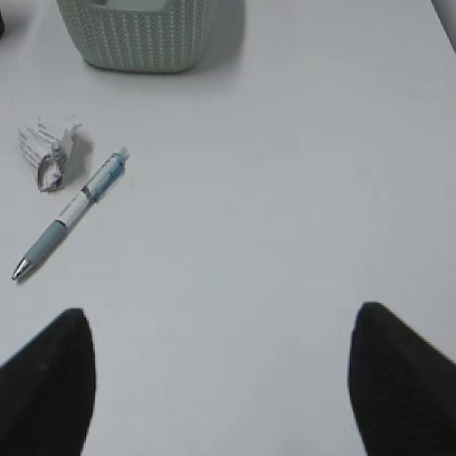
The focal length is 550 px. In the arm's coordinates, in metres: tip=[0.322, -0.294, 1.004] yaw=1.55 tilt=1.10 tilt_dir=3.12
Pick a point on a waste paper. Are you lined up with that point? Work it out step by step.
Waste paper: at (49, 151)
Where the gripper would land if lowered vertically: below the picture
Offset right in the picture ≈ -0.131 m
Offset up in the picture ≈ 0.266 m
Picture right, in the arm's axes = (cos(yaw), sin(yaw)) = (cos(1.55), sin(1.55)) = (0.021, 1.000)
Picture up, in the arm's axes = (-sin(yaw), cos(yaw)) = (-1.000, 0.021)
Move = offset right × picture right + offset up × picture up = -0.131 × (0.021, 1.000) + 0.266 × (-1.000, 0.021) = (-0.269, -0.125) m
New position = tip + move = (0.322, -0.294) + (-0.269, -0.125) = (0.053, -0.419) m
Length of the move = √((-0.269)² + (-0.125)²) = 0.297 m
Lined up (within 0.02 m)? 0.297 ≥ 0.02, so no
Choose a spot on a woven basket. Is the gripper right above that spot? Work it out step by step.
Woven basket: at (140, 27)
Where the gripper would land if lowered vertically: below the picture
Offset right in the picture ≈ -0.067 m
Offset up in the picture ≈ 0.394 m
Picture right, in the arm's axes = (cos(yaw), sin(yaw)) = (cos(1.55), sin(1.55)) = (0.021, 1.000)
Picture up, in the arm's axes = (-sin(yaw), cos(yaw)) = (-1.000, 0.021)
Move = offset right × picture right + offset up × picture up = -0.067 × (0.021, 1.000) + 0.394 × (-1.000, 0.021) = (-0.395, -0.059) m
New position = tip + move = (0.322, -0.294) + (-0.395, -0.059) = (-0.073, -0.353) m
Length of the move = √((-0.395)² + (-0.059)²) = 0.399 m
Lined up (within 0.02 m)? 0.399 ≥ 0.02, so no
